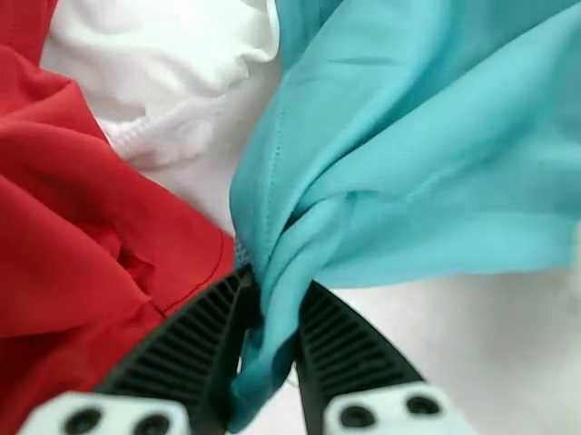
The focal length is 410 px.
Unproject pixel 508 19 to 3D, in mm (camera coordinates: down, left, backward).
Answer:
(-78, -85, -160)

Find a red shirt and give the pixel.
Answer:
[83,227]

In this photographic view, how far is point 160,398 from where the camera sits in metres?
0.080

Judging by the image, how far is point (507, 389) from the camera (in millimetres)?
210

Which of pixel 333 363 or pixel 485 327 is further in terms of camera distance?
pixel 485 327

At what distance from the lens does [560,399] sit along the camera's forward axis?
0.211 m

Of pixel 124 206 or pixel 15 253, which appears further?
pixel 124 206

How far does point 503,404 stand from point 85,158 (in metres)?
0.225

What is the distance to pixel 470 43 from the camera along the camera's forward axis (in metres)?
0.161

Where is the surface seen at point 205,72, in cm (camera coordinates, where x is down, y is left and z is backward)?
(-6.0, 3.5, -16.8)

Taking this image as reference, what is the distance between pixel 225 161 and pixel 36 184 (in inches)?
3.24

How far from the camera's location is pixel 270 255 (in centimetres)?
12.3

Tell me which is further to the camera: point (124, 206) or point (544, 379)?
point (544, 379)

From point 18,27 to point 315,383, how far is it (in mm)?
175

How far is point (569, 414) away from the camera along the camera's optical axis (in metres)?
0.212

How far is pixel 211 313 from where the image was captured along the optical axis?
0.347 ft

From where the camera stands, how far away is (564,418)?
212 mm

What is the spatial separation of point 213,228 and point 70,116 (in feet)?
0.232
